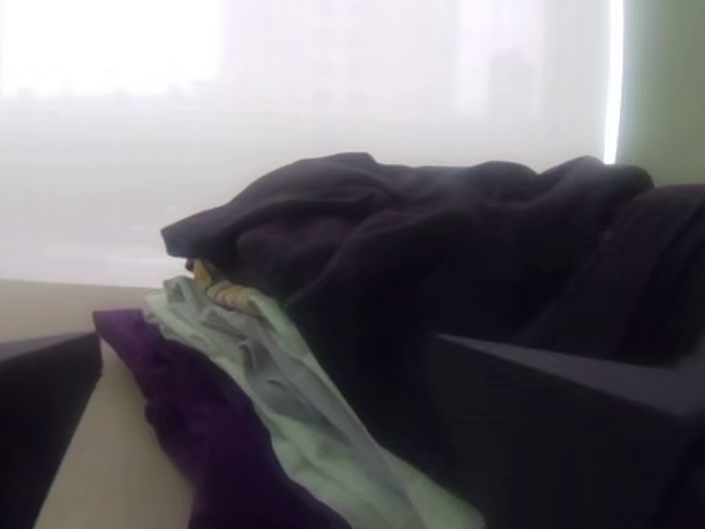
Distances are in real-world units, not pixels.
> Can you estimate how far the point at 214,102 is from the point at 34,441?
59.7 cm
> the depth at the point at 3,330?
38.1 cm
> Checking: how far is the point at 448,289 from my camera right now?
17.3 cm
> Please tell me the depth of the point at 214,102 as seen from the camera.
60.9 cm
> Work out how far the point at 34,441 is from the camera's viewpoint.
7.1 cm
